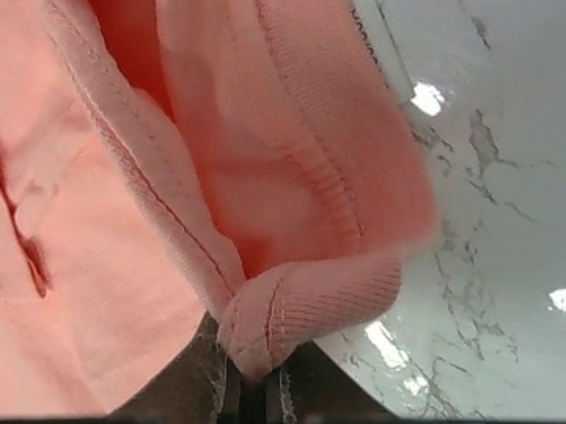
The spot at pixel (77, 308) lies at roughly 8.3 in from the camera.
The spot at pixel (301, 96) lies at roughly 5.3 in from the camera.
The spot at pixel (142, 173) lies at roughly 5.6 in from the camera.
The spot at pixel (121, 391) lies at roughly 8.6 in from the camera.
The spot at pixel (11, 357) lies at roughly 10.2 in from the camera.
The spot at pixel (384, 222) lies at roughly 5.4 in from the camera.
